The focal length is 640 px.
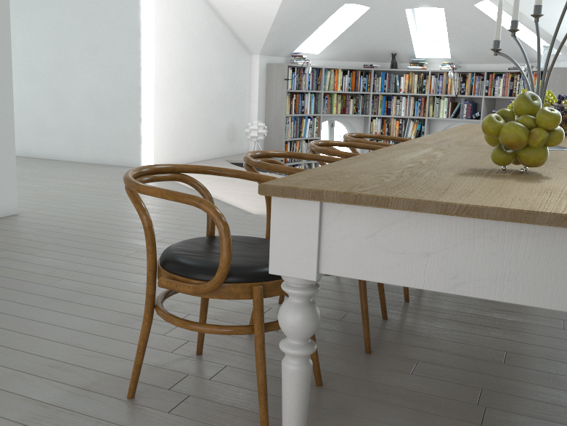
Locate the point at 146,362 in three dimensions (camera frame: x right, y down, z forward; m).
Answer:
(-0.50, 0.55, 2.34)

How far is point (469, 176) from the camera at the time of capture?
5.40 feet

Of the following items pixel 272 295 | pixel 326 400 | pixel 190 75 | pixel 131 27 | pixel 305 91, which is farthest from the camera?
pixel 305 91

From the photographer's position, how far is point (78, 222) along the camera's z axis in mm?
4610

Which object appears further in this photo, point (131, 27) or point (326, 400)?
point (131, 27)

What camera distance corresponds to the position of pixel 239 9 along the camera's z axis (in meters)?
8.41

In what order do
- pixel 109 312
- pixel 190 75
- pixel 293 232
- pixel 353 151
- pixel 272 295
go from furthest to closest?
pixel 190 75 > pixel 353 151 > pixel 109 312 > pixel 272 295 > pixel 293 232

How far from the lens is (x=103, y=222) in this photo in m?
4.62

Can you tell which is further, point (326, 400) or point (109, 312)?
point (109, 312)

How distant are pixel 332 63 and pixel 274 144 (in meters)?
1.97

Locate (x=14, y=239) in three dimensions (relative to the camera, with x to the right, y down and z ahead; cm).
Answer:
(-171, 17, 403)

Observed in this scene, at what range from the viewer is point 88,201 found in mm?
5403

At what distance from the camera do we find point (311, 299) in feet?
4.84

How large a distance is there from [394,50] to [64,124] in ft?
18.5

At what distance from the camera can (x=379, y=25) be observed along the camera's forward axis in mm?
10207

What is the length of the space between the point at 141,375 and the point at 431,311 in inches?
56.4

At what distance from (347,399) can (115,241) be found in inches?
93.4

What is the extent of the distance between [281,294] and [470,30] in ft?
29.5

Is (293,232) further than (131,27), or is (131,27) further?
(131,27)

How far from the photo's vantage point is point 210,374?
2270 mm

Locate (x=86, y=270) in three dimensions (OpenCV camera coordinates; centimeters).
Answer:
(-107, 31, 345)

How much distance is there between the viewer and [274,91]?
9.95 meters

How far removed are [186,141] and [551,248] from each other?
24.0 feet
